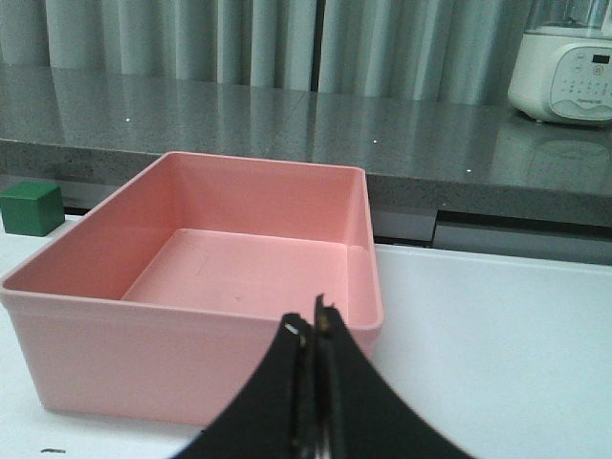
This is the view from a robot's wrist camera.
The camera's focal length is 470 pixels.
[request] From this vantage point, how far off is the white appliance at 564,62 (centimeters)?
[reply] 85.1 cm.
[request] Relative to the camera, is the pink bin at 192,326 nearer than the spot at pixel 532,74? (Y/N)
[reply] Y.
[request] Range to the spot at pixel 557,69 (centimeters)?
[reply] Roughly 85.8 cm.
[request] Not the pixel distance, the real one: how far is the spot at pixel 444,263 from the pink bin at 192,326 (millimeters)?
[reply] Just about 370 mm.
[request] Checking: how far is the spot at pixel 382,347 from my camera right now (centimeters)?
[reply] 41.8 cm from the camera.
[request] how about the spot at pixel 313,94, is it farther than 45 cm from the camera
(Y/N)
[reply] Y.
